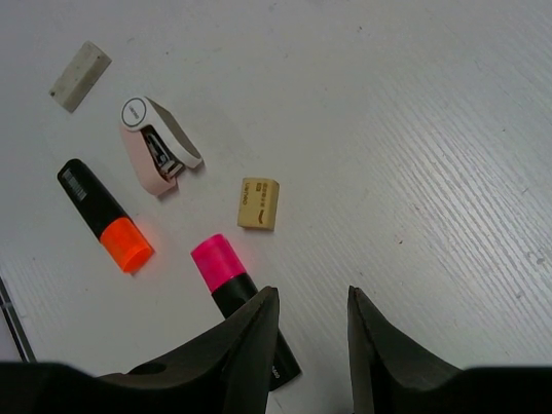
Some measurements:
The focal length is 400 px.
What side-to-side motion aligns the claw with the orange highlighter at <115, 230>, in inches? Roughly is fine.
6 in to the left to line up with the orange highlighter at <115, 230>.

